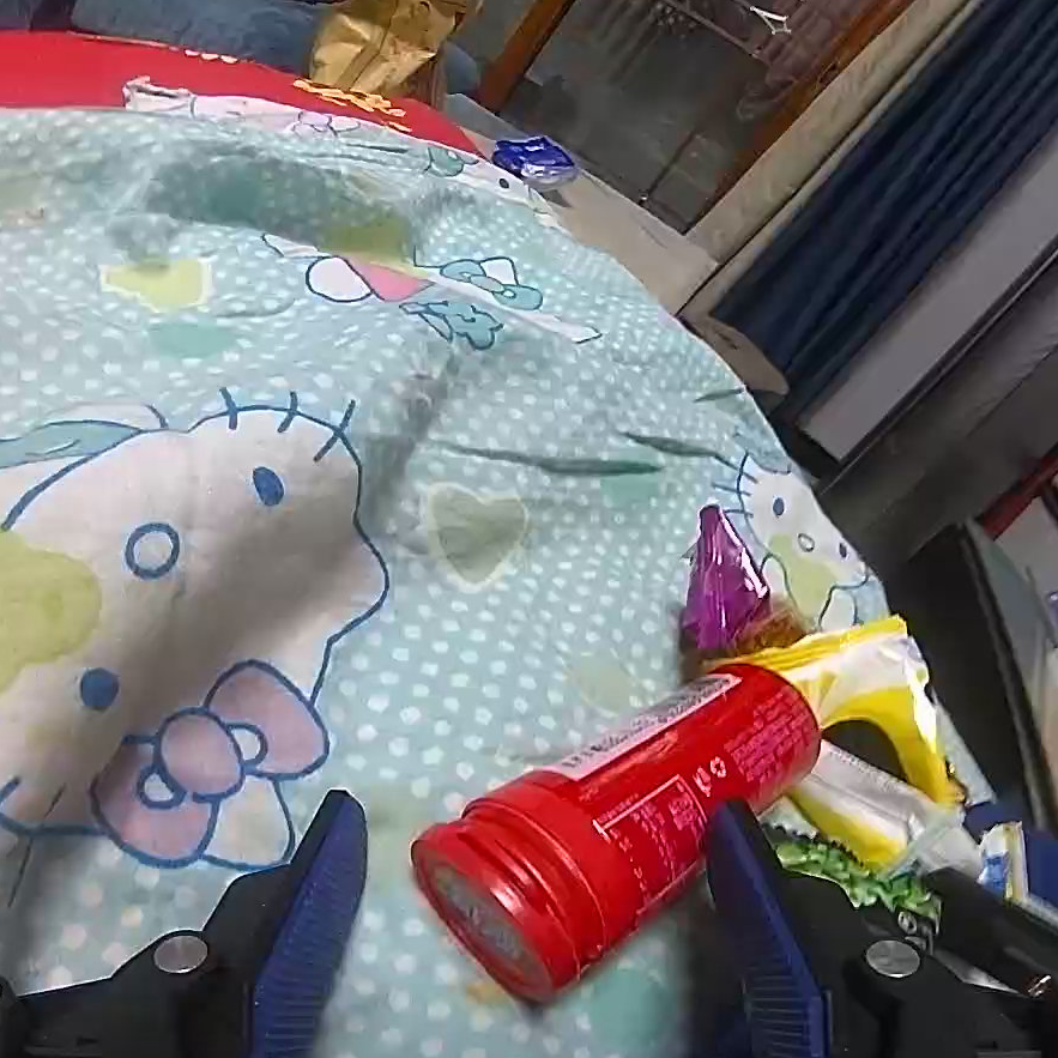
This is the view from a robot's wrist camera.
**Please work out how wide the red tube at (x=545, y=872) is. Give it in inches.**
~1.2 in.

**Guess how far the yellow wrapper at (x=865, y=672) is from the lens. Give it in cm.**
~18.3 cm.

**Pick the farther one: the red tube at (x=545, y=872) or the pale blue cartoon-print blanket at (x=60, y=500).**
The red tube.

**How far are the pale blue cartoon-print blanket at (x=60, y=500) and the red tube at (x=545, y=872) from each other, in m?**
~0.086 m.

